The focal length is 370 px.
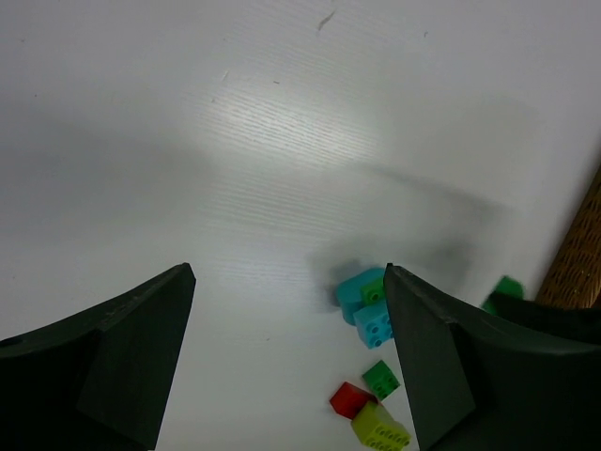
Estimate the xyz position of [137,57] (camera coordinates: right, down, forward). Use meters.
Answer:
(-0.113, -0.114, 0.247)

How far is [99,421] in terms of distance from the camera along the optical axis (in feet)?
0.266

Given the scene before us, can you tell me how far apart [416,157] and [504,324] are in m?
0.298

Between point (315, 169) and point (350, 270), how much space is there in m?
0.115

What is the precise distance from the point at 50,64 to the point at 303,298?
0.895 feet

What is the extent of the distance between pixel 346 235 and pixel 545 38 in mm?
288

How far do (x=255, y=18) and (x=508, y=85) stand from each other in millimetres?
269

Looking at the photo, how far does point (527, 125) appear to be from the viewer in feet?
1.326

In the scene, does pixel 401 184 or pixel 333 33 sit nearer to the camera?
pixel 333 33

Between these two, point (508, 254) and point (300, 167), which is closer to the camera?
point (300, 167)

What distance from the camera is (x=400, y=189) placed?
36.7 centimetres

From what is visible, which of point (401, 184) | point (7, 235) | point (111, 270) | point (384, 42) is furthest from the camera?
point (401, 184)

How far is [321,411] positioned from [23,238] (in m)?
0.349

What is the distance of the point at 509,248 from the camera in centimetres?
46.4

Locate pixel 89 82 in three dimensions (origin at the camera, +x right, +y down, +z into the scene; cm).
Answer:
(-14.2, -9.5, 24.1)

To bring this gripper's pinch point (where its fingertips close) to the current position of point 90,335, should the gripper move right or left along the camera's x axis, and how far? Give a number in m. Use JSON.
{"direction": "left", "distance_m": 0.039}

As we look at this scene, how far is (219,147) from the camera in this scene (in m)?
0.287

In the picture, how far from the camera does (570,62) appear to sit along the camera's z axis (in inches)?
15.66

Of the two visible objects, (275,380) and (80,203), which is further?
(275,380)

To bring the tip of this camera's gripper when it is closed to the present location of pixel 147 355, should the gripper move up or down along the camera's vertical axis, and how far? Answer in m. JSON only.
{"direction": "down", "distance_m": 0.019}

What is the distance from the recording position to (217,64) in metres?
0.267

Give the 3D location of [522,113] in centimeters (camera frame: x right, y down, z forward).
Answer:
(23.7, -12.2, 39.6)

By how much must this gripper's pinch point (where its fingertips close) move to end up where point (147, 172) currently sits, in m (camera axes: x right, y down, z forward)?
(-0.110, -0.058, 0.124)

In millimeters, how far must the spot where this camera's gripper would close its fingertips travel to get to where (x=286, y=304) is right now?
220

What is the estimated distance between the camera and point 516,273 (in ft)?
1.601

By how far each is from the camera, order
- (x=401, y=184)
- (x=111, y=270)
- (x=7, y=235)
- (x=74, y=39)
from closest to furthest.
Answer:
(x=74, y=39) → (x=7, y=235) → (x=111, y=270) → (x=401, y=184)

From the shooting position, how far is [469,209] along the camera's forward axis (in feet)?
1.355
